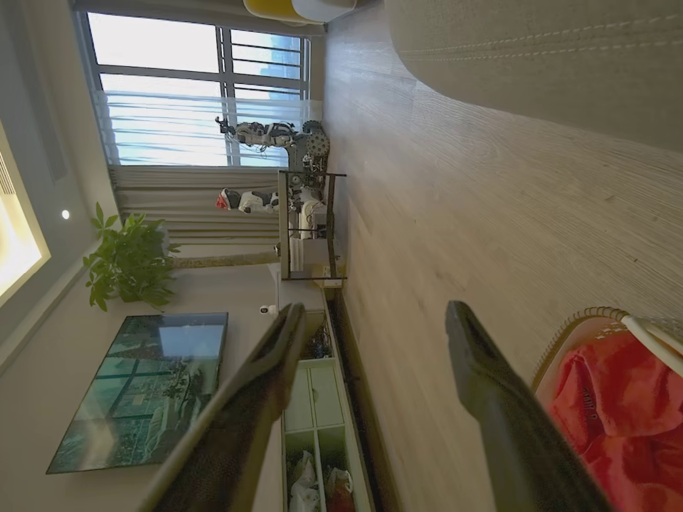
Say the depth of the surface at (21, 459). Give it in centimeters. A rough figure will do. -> About 217 cm from the camera.
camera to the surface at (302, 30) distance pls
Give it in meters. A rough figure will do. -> The surface at (302, 30) sits about 3.18 m away.
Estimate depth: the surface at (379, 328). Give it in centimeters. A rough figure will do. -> 175 cm from the camera.
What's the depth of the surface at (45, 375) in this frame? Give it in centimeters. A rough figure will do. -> Roughly 268 cm from the viewpoint.
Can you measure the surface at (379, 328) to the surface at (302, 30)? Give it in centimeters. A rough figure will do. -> The distance is about 283 cm.
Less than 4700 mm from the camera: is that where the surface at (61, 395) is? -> yes
